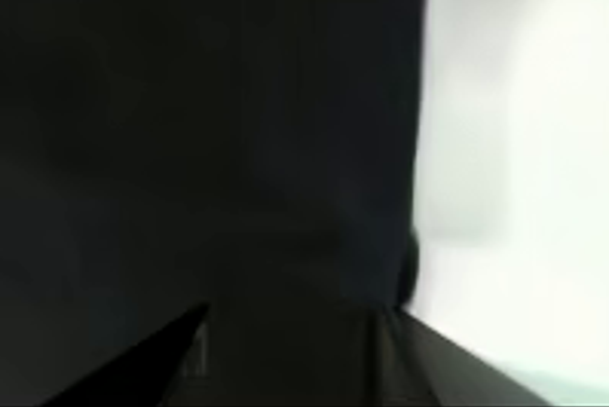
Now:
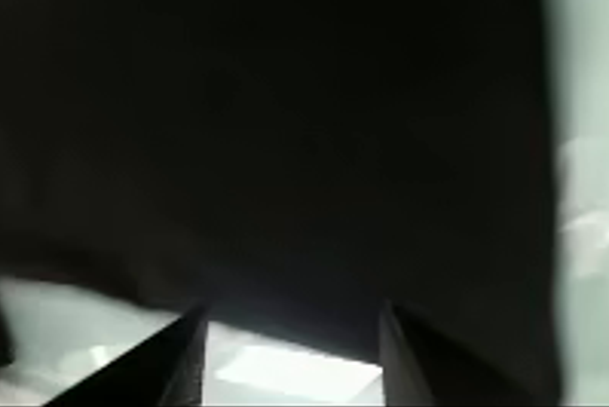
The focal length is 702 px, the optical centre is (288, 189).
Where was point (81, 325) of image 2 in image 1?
out of view
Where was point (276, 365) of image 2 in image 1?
out of view
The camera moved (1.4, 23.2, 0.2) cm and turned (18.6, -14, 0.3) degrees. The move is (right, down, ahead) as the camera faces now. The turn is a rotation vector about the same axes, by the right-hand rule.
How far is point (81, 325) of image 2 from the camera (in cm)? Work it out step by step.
In image 1: out of view, so can't triangulate
Estimated depth ~ 41.8 cm
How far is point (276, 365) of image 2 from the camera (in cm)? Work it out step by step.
In image 1: out of view, so can't triangulate
Estimated depth ~ 32.0 cm
